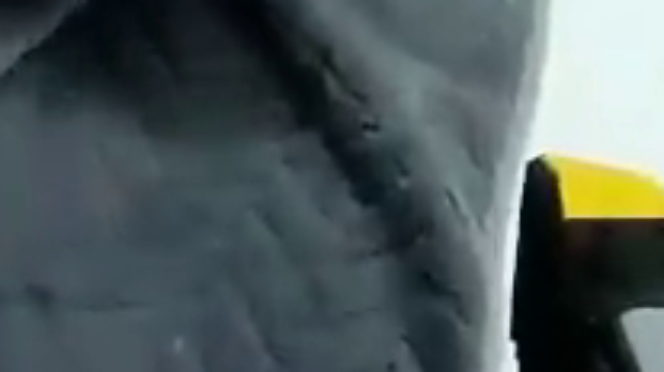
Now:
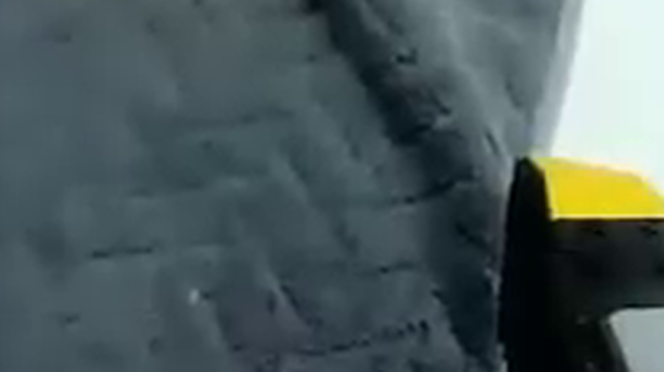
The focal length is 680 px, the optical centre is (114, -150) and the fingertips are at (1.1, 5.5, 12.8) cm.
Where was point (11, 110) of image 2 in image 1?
[3, 184]
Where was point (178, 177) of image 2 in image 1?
[160, 238]
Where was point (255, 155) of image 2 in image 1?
[231, 216]
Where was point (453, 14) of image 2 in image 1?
[415, 82]
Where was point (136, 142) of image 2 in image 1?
[120, 208]
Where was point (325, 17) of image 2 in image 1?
[293, 89]
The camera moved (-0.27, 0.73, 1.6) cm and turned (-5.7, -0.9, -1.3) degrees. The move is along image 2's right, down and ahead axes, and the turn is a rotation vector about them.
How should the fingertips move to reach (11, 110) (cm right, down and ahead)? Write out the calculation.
Same point in image 1: (3, 184)
Lens distortion: too large to triangulate
Depth by eye ≈ 15.0 cm
Right of the camera ≈ -2.4 cm
Down from the camera ≈ 6.1 cm
Offset = (right, down, depth) − fingertips = (-2.4, 6.1, 15.0) − (1.1, 5.5, 12.8) = (-3.5, 0.6, 2.2) cm
Between the fingers? no
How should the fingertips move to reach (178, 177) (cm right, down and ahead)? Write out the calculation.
Same point in image 1: (160, 238)
Lens distortion: too large to triangulate
Depth by eye ≈ 13.5 cm
Right of the camera ≈ 1.4 cm
Down from the camera ≈ 7.1 cm
Offset = (right, down, depth) − fingertips = (1.4, 7.1, 13.5) − (1.1, 5.5, 12.8) = (0.3, 1.6, 0.7) cm
Between the fingers? maybe
